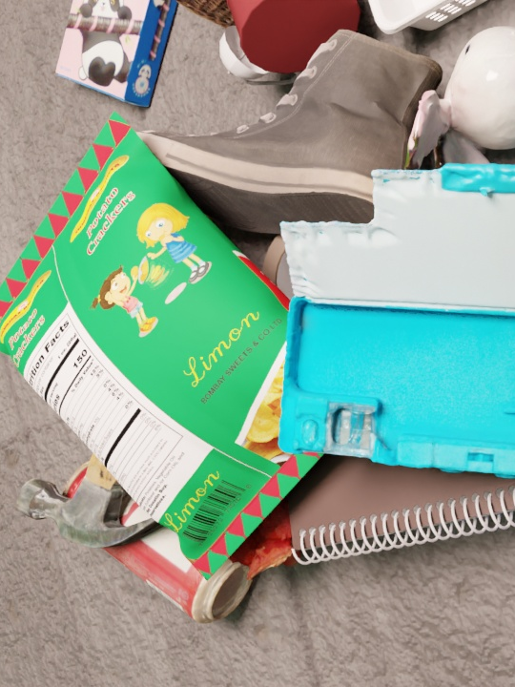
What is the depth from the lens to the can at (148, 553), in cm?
71.4
